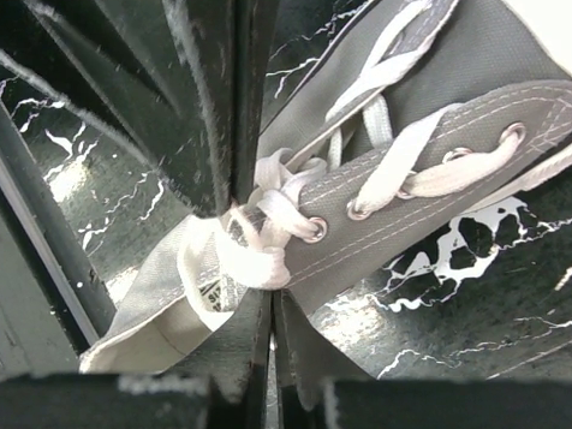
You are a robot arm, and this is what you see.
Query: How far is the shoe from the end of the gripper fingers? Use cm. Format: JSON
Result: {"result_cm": 9.7}
